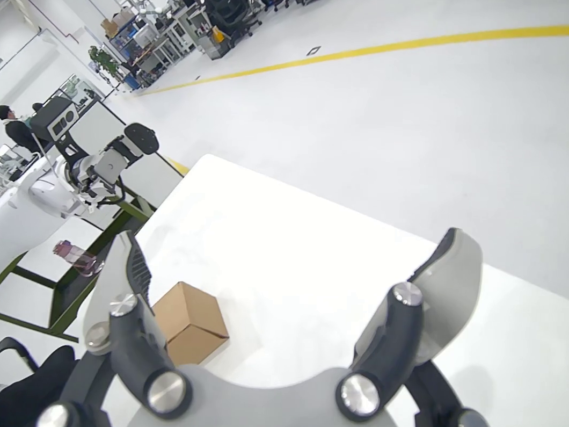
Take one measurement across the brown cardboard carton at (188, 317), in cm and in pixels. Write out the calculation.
True size ≈ 12.1 cm
Opposite edges: (176, 284), (204, 358)
Apparent size = √((204 - 176)² + (358 - 284)²) = 79 px
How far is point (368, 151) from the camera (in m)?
1.285
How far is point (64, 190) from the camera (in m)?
0.460
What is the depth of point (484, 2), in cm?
146.8
